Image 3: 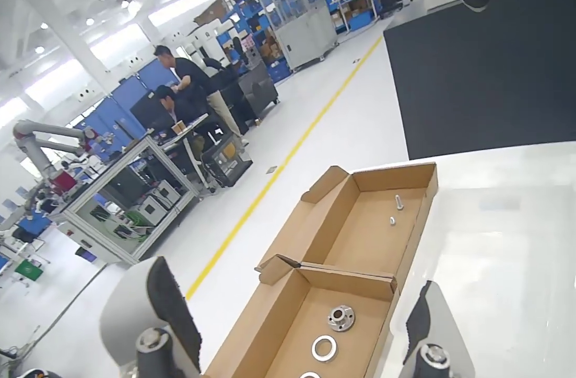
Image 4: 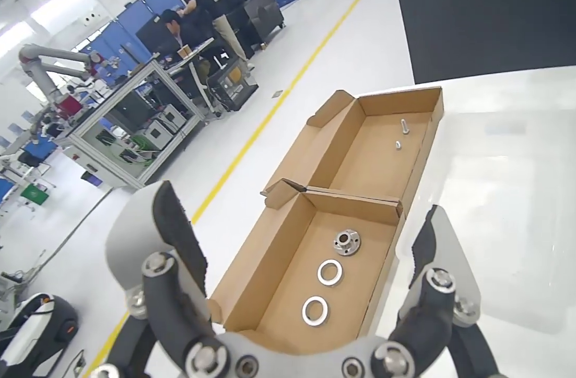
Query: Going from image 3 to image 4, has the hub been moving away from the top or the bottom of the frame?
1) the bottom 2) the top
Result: 1)
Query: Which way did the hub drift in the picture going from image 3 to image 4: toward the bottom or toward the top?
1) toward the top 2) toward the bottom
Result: 1)
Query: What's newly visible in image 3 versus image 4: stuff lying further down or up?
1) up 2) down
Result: 1)
